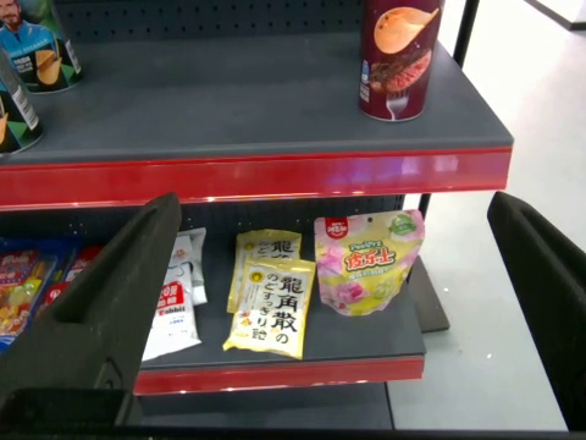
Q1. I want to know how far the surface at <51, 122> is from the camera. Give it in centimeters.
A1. 40.3 cm

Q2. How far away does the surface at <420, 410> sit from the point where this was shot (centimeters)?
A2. 114.2 cm

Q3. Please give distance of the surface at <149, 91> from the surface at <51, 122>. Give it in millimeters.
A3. 107 mm

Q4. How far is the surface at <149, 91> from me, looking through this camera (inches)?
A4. 18.0 in

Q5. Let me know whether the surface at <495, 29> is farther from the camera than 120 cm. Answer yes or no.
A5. yes

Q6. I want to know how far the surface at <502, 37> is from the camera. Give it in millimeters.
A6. 2797 mm

